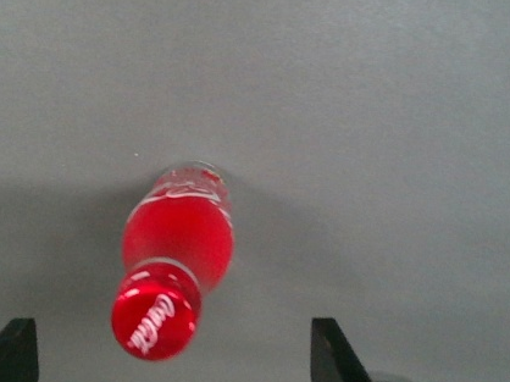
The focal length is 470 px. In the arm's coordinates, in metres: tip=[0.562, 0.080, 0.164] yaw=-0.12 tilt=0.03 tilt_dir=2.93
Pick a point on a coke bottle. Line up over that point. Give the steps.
Coke bottle: pixel (177, 238)
Going straight down, the gripper lands at: (168, 327)
Offset right in the picture ≈ 0.001 m
Offset up in the picture ≈ 0.021 m
Picture right, in the arm's axes = (cos(yaw), sin(yaw)) = (cos(-0.12), sin(-0.12)) = (0.993, -0.120)
Picture up, in the arm's axes = (-sin(yaw), cos(yaw)) = (0.120, 0.993)
Move = offset right × picture right + offset up × picture up = 0.001 × (0.993, -0.120) + 0.021 × (0.120, 0.993) = (0.004, 0.021) m
Target = tip + move = (0.562, 0.080) + (0.004, 0.021) = (0.566, 0.101) m
Distance to move = √(0.004² + 0.021²) = 0.021 m
Lined up to begin with (within 0.02 m)? 0.021 ≥ 0.02, so no
